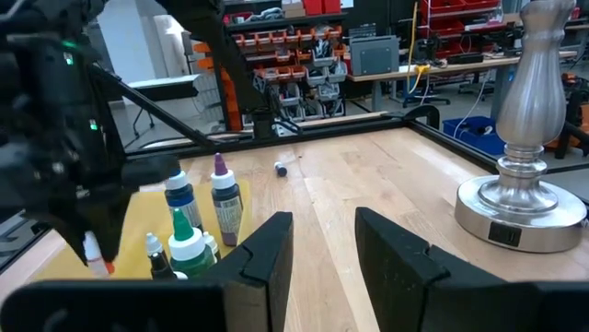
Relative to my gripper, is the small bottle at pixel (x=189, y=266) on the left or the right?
left

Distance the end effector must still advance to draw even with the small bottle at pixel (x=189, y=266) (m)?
0.109 meters

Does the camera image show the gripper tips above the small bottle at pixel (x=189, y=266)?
yes

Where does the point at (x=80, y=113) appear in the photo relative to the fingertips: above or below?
above

